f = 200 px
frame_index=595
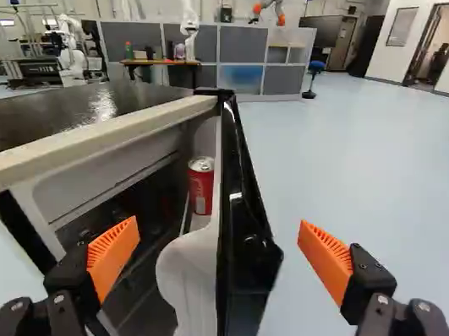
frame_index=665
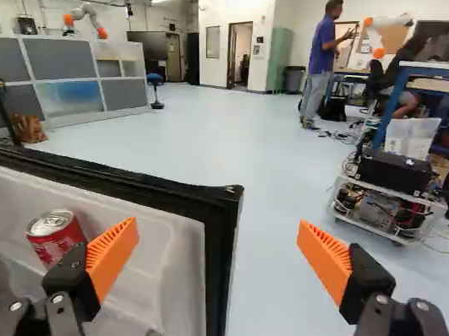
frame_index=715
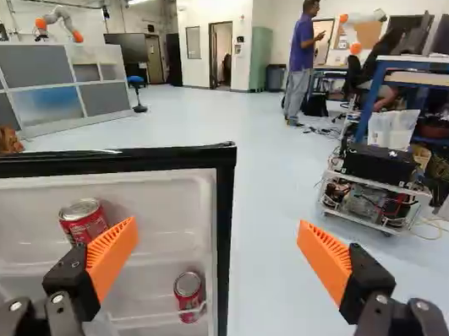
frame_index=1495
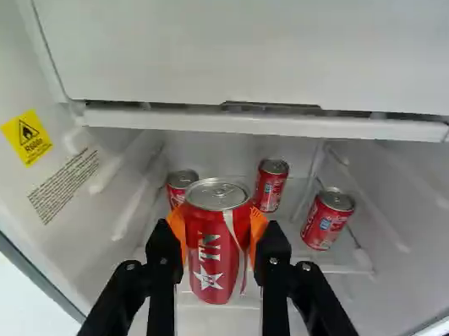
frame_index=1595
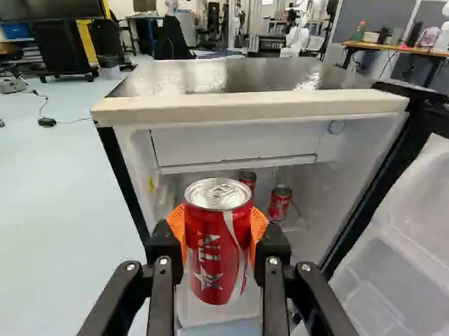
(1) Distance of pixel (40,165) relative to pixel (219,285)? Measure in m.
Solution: 1.91 m
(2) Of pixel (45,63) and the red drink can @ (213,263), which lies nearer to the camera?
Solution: the red drink can @ (213,263)
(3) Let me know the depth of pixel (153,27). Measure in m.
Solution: 5.60 m
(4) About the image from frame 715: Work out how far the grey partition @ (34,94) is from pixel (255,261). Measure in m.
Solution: 3.72 m
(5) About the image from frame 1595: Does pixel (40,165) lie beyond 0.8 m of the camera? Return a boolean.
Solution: true
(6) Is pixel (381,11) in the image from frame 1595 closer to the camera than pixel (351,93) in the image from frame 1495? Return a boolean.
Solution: false
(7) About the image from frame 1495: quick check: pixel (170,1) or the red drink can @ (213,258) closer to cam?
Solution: pixel (170,1)
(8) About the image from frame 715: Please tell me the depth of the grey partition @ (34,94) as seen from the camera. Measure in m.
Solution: 2.84 m
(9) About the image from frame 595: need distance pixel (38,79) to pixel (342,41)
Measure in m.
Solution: 8.94 m
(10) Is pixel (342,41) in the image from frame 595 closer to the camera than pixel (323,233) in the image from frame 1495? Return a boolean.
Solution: false
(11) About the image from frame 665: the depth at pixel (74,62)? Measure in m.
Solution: 3.08 m
